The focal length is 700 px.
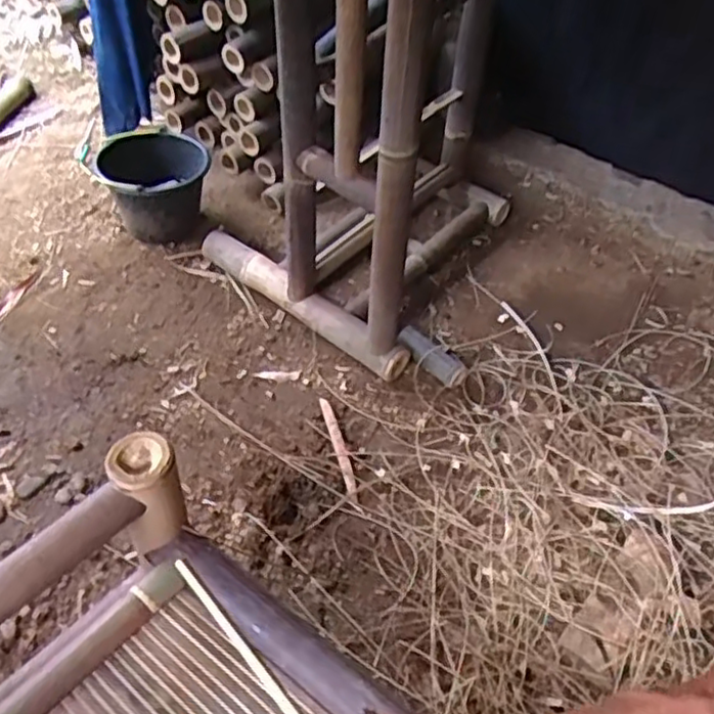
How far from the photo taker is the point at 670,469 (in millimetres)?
1441

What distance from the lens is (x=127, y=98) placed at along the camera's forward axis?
2000 mm

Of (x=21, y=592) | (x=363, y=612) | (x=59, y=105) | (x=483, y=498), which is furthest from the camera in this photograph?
(x=59, y=105)

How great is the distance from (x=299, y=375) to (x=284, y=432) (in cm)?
14.8

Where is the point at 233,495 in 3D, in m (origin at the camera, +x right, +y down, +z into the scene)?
(-0.239, 0.269, 1.365)

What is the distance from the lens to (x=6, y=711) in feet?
2.67

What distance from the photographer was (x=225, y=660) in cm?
87.1

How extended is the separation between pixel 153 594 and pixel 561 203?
1.56 meters

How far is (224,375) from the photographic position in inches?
61.72

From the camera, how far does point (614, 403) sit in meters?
1.56

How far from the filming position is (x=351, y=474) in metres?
1.42

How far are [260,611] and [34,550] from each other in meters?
0.28

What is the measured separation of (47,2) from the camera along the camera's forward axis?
2.32 meters

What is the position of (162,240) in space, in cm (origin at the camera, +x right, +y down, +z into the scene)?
(-49.4, -29.4, 178.0)

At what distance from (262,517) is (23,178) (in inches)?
48.98

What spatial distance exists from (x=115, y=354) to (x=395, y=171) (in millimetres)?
794

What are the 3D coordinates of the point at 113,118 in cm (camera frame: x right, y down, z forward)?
(-71.3, -69.8, 205.5)

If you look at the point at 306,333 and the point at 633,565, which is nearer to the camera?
the point at 633,565

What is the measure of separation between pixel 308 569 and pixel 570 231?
1220 millimetres

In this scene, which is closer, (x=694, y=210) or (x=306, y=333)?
(x=306, y=333)

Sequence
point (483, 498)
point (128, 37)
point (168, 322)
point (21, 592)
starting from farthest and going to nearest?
point (128, 37), point (168, 322), point (483, 498), point (21, 592)

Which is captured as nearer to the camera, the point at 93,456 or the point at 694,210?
the point at 93,456

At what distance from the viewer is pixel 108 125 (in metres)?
2.08
